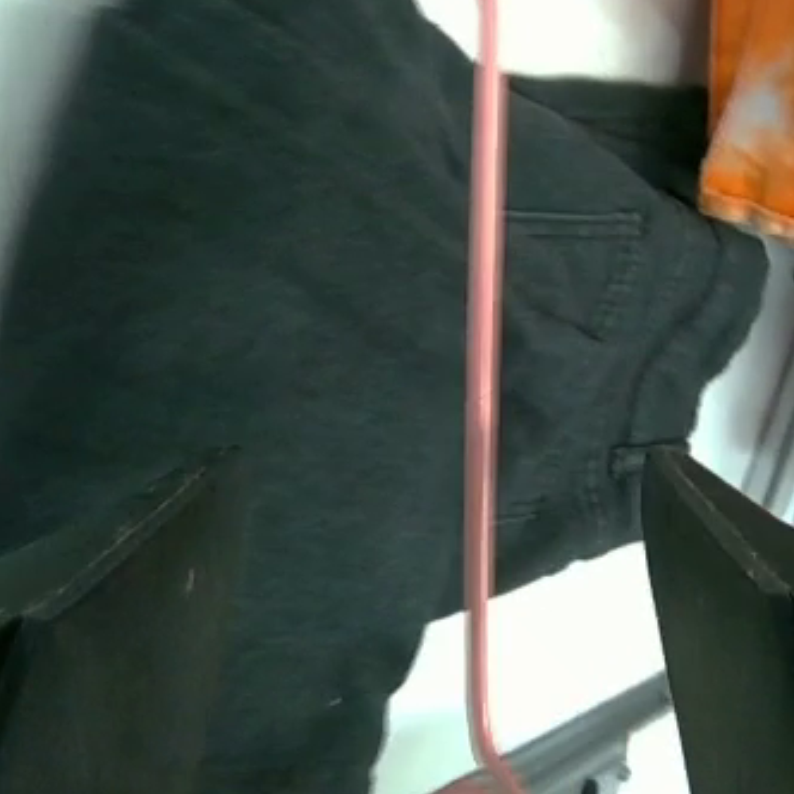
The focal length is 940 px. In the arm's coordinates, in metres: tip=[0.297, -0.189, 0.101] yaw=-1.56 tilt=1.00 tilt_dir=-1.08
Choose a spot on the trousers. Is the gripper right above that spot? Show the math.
Trousers: at (257, 254)
Where the gripper would land: (172, 352)
Gap right in the image ≈ 0.021 m
Gap up in the image ≈ 0.015 m
Image right, in the arm's axes = (cos(yaw), sin(yaw)) = (cos(-1.56), sin(-1.56)) = (0.011, -1.000)
Image up, in the arm's axes = (-sin(yaw), cos(yaw)) = (1.000, 0.011)
Move = gap right * image right + gap up * image up = 0.021 * (0.011, -1.000) + 0.015 * (1.000, 0.011) = (0.015, -0.021) m
New position = tip + move = (0.297, -0.189) + (0.015, -0.021) = (0.312, -0.210) m
Distance to move = sqrt(0.015^2 + (-0.021)^2) = 0.026 m
Lined up (within 0.02 m)? 0.026 >= 0.02, so no
